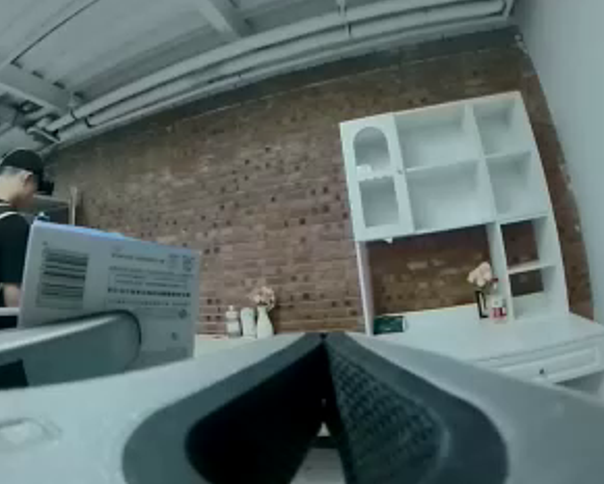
**Question:** ok so the surface at 478,55 and the surface at 198,200, which one is further away from the camera in this shot
**Answer:** The surface at 198,200.

**Question:** Estimate how far the surface at 553,79 lies from the surface at 395,30 in the physical scene. (Unit: metres) No need to be exact.
**Answer:** Roughly 1.0 metres.

**Question:** How far back from the lens is the surface at 434,283 (metres)? No need to be exact.
**Answer:** Roughly 1.8 metres.

**Question:** distance camera the surface at 553,79
(Unit: metres) No need to be exact.
**Answer:** Roughly 1.4 metres.

